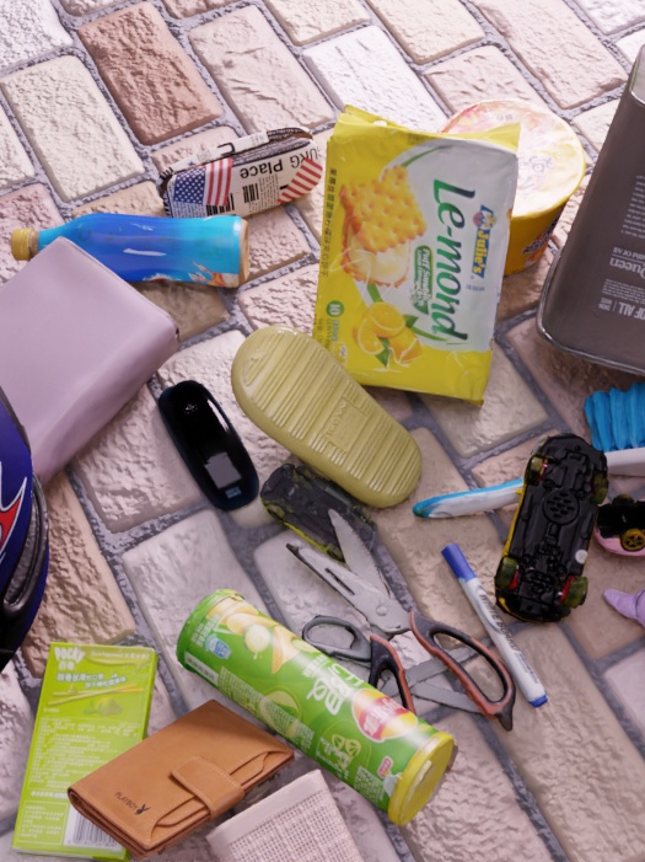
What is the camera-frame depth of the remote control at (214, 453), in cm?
97.7
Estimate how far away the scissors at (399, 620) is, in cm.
88.2
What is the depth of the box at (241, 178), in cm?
108.4
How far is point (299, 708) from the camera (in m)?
0.795
